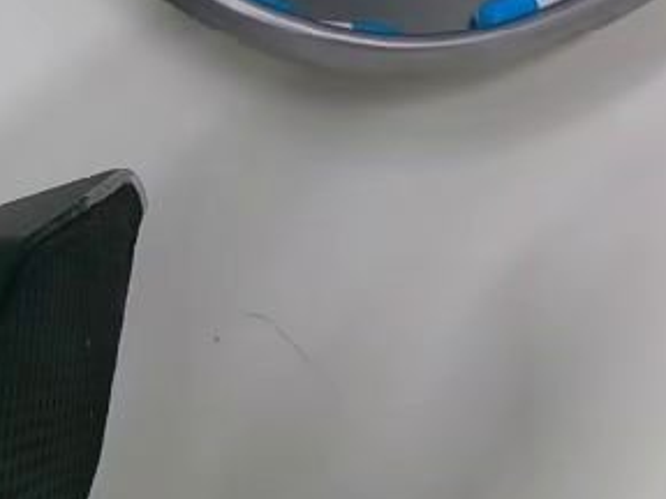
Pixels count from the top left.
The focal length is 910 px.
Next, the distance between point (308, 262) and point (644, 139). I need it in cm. Approx. 6.5 cm.
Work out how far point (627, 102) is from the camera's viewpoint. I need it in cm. Approx. 16.2 cm.
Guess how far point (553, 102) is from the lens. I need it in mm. Approx. 161 mm.
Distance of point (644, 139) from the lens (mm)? Approx. 161 mm.
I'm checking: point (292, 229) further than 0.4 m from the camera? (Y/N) N.
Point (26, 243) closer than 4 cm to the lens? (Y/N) N.
